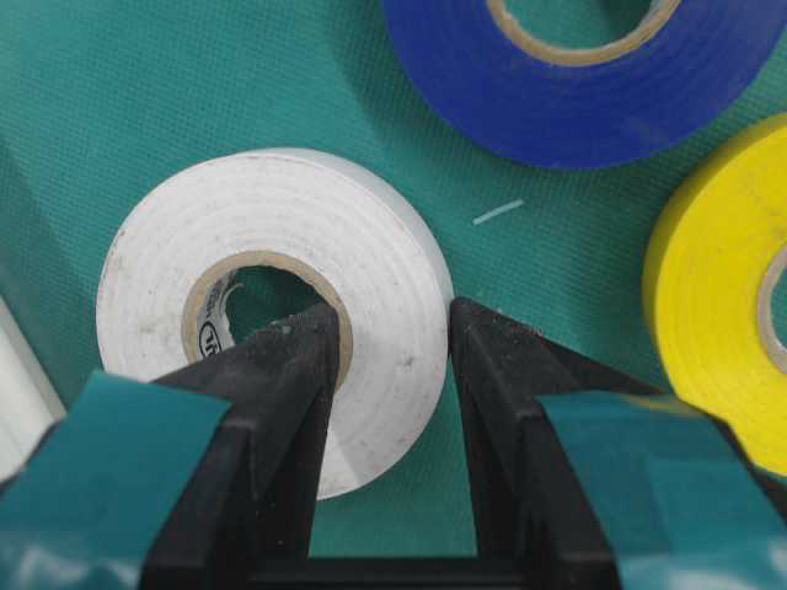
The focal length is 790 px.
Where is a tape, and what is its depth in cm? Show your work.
Location: (547, 105)
Endpoints: (415, 84), (747, 84)
Size in pixels = 747 - 415 = 332 px
True size ≈ 6.0 cm
Depth = focal length * true size / size in pixels = 790 * 6.0 / 332 = 14.3 cm
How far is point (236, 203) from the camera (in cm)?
15.7
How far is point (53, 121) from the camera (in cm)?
18.6
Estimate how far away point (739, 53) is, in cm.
13.9
